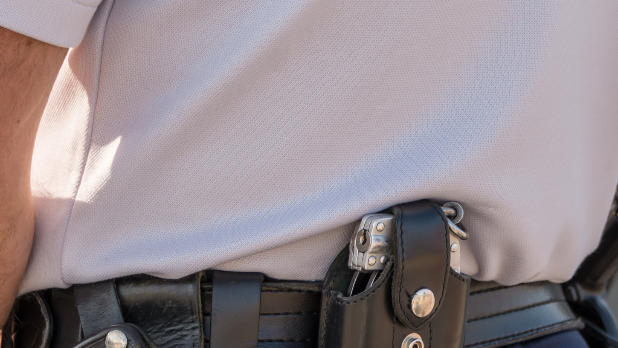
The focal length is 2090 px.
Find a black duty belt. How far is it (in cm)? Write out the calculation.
Pixel: (276, 323)
Edge pixels: (5, 338), (568, 308)
Span in pixels = sqrt((568 - 5)^2 + (338 - 308)^2) = 564 px
Physical span: about 31.8 cm
Depth = focal length * physical span / span in pixels = 2090 * 31.8 / 564 = 117.8 cm
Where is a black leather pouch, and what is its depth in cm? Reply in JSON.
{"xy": [394, 328], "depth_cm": 115.2}
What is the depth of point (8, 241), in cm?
117.5
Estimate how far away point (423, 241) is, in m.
1.154
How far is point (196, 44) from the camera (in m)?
1.144
